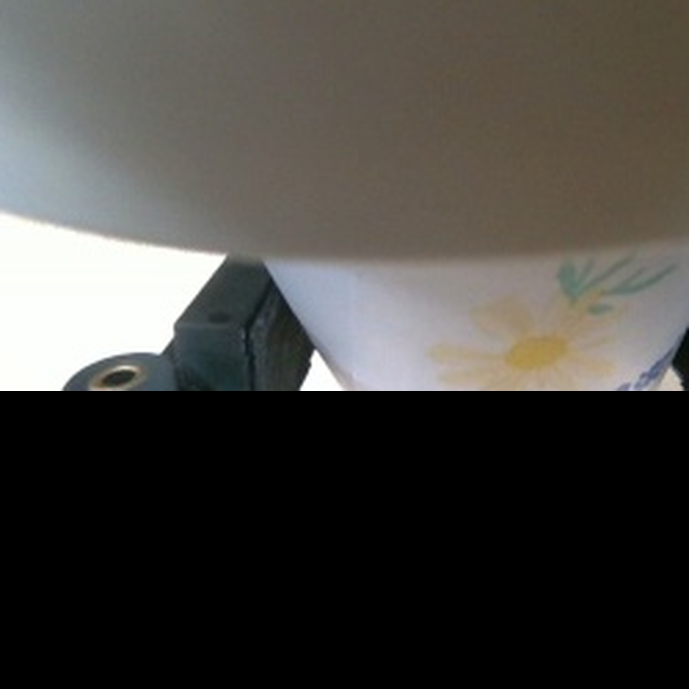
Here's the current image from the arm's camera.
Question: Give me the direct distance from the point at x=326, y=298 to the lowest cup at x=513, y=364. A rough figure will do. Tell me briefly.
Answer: 21 mm or so.

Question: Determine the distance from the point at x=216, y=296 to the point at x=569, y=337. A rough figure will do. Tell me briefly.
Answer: About 43 mm, straight-line.

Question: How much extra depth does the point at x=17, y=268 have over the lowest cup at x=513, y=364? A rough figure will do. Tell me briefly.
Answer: Something like 214 mm.

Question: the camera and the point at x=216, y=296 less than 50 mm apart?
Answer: no

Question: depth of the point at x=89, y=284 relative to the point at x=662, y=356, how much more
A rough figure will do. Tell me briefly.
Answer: 194 mm behind.

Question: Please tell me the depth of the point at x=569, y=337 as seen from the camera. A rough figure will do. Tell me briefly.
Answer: It's 58 mm away.

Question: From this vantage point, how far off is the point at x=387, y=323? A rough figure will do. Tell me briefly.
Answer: It's 61 mm away.

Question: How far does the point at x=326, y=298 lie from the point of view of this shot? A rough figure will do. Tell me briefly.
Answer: Depth: 64 mm.

